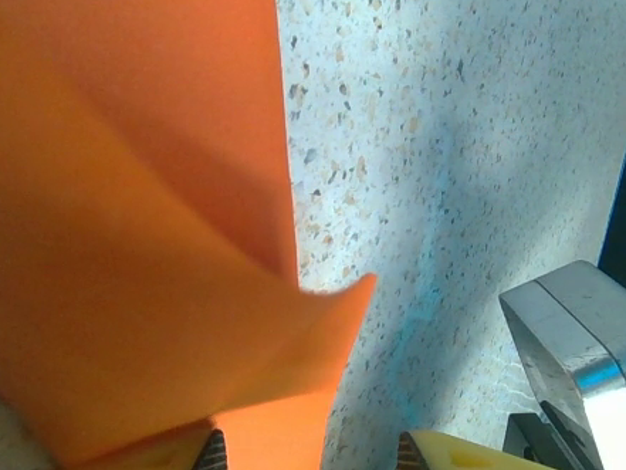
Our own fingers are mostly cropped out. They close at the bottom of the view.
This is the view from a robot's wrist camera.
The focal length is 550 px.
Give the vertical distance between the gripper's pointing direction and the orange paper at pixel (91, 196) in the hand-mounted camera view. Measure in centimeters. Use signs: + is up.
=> 4.9
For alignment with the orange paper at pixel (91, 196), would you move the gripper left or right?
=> left
